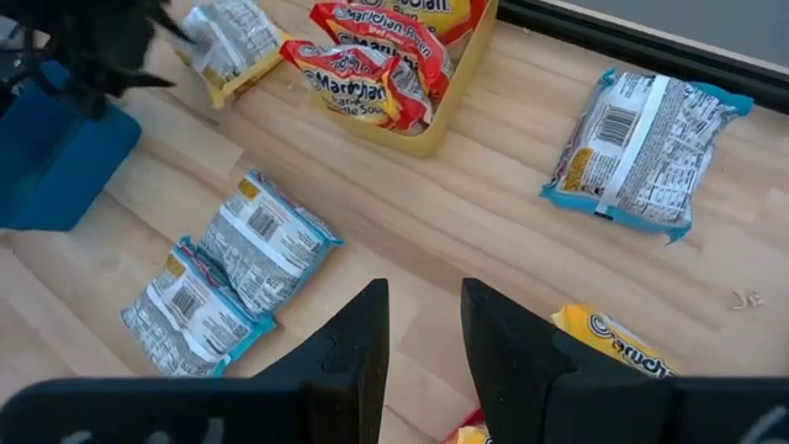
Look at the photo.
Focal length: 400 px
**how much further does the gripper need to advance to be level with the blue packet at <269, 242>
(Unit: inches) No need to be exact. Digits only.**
10

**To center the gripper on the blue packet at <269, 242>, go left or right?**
left

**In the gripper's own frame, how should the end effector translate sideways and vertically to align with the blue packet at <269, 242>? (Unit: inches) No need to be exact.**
left 5, then down 4

